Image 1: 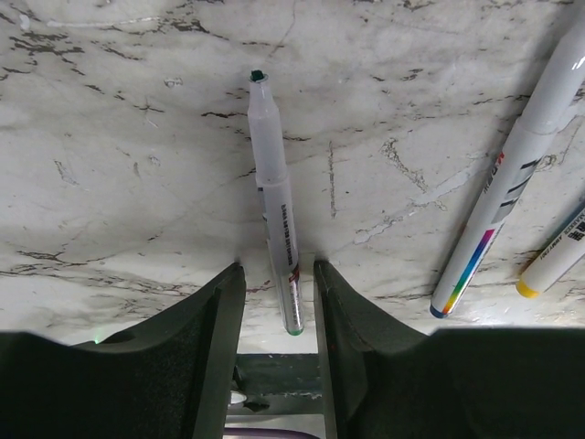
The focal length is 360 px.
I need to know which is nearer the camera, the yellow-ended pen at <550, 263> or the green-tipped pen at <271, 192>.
the green-tipped pen

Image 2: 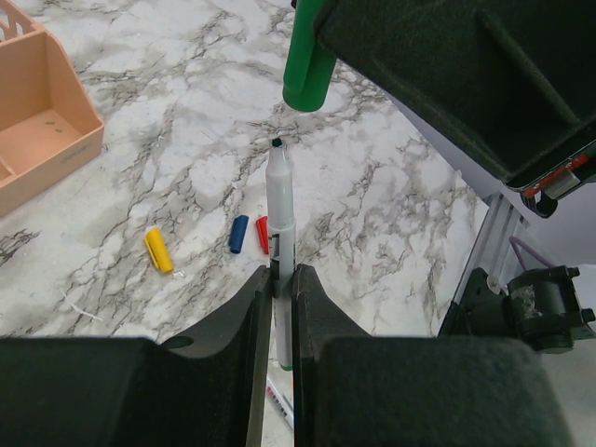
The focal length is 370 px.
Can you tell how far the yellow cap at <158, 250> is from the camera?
approximately 0.325 meters

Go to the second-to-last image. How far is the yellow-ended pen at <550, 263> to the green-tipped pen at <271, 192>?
approximately 0.110 meters

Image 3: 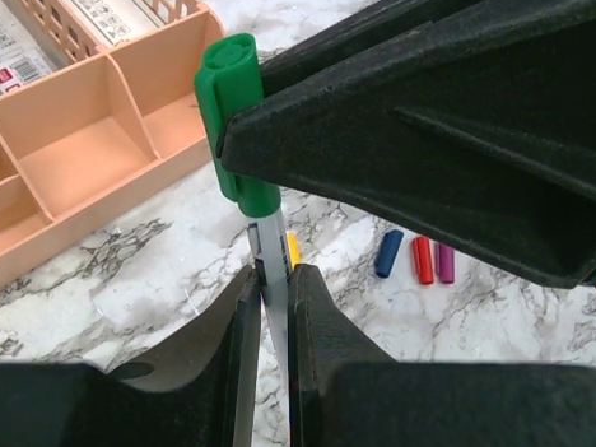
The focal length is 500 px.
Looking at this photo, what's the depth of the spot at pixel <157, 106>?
approximately 0.398 meters

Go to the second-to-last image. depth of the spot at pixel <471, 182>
approximately 0.697 meters

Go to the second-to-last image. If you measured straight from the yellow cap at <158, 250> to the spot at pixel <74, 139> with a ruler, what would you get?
approximately 0.133 meters

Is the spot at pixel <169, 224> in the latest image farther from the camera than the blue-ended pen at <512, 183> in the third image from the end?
yes

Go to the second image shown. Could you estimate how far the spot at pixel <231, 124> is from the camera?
approximately 0.440 meters

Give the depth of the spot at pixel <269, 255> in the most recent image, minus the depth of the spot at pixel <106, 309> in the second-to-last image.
-0.166 meters

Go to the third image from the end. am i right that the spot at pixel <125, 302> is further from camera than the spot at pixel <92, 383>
yes

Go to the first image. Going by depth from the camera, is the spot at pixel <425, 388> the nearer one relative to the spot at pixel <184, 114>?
yes

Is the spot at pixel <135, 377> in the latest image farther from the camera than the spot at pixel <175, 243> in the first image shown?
no

